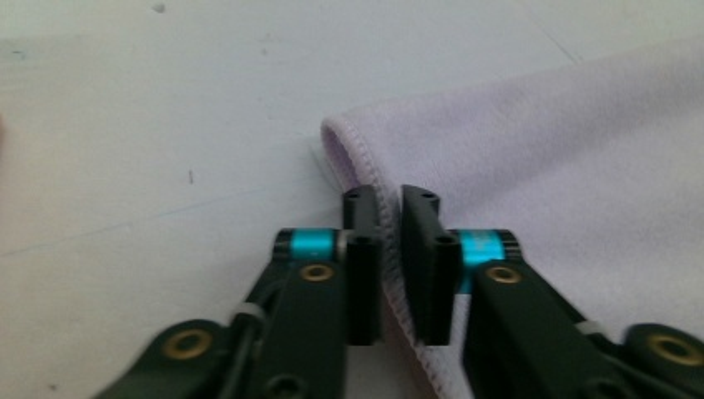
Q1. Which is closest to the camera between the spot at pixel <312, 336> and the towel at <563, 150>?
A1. The spot at pixel <312, 336> is in front.

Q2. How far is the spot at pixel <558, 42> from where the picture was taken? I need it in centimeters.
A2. Maybe 19.0 cm.

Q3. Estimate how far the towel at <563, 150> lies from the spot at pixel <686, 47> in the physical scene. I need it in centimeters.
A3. That's roughly 9.3 cm.

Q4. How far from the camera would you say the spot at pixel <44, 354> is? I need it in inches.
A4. Roughly 3.6 in from the viewpoint.

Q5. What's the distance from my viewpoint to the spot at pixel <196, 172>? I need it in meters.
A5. Roughly 0.124 m.

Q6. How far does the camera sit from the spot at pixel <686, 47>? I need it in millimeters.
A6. Somewhere near 161 mm.

